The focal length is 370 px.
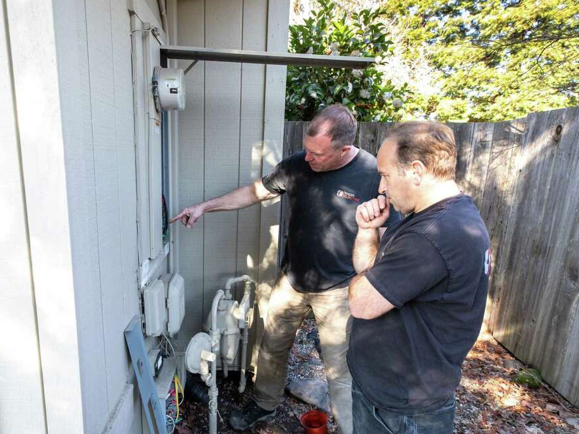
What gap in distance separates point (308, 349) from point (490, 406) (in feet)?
4.81

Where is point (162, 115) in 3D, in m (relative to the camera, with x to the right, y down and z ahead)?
(-0.74, -0.58, 2.10)

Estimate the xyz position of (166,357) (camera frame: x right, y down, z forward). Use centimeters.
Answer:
(-78, 89, 226)

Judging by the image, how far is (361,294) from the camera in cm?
129

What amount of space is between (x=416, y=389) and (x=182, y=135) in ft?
6.80

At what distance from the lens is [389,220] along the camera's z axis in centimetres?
220

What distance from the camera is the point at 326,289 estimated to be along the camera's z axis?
223 cm

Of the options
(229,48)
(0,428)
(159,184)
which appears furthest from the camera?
(229,48)

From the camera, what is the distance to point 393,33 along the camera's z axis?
33.3 ft

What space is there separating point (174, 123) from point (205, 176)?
0.42m

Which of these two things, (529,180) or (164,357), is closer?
(164,357)

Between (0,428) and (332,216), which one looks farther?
(332,216)

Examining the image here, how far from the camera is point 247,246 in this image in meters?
2.74

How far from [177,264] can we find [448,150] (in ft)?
6.56

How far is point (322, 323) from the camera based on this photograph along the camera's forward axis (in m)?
2.27

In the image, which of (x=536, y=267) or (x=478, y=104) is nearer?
(x=536, y=267)

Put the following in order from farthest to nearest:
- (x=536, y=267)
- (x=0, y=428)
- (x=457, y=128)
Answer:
(x=457, y=128) > (x=536, y=267) > (x=0, y=428)

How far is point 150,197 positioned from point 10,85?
38.6 inches

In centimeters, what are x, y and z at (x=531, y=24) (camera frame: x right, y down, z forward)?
(549, -439, 930)

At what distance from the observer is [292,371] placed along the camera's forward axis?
10.2 feet

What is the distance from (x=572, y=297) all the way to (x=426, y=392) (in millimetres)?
2173

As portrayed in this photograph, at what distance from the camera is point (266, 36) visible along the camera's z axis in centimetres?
252

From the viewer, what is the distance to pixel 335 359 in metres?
2.24
